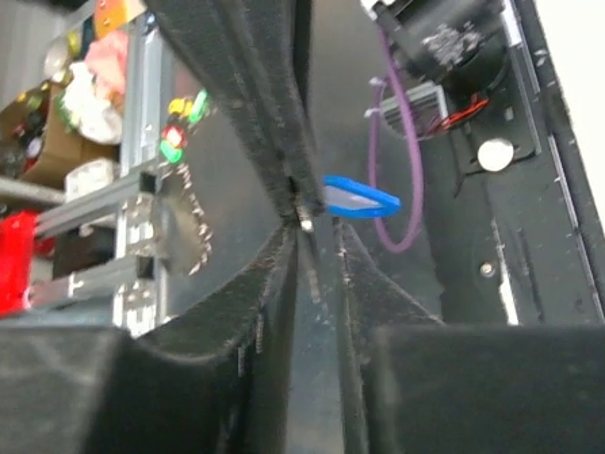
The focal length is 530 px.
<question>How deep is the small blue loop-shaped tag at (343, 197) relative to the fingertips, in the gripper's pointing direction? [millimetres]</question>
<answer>21</answer>
